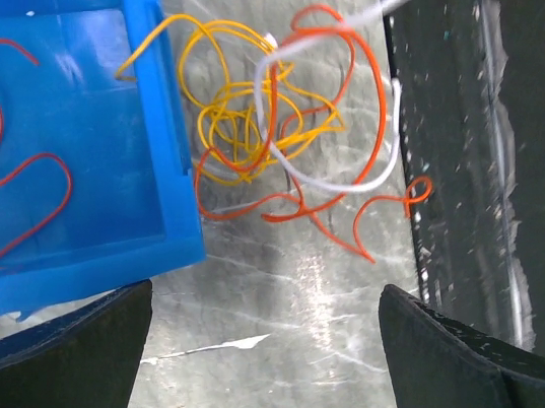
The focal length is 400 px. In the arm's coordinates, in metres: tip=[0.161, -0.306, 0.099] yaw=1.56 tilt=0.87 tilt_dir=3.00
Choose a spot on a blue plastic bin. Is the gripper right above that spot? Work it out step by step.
Blue plastic bin: at (127, 227)
Where the gripper would land: (249, 270)
Error right in the picture ≈ -0.069 m
Error up in the picture ≈ 0.024 m
Picture right, in the arm's axes = (cos(yaw), sin(yaw)) = (cos(1.56), sin(1.56)) = (0.011, 1.000)
Picture up, in the arm's axes = (-sin(yaw), cos(yaw)) = (-1.000, 0.011)
Move = error right * picture right + error up * picture up = -0.069 * (0.011, 1.000) + 0.024 * (-1.000, 0.011) = (-0.025, -0.069) m
New position = tip + move = (0.161, -0.306) + (-0.025, -0.069) = (0.136, -0.375) m
Distance to move = sqrt((-0.025)^2 + (-0.069)^2) = 0.073 m
Lined up (within 0.02 m)? 0.073 >= 0.02, so no
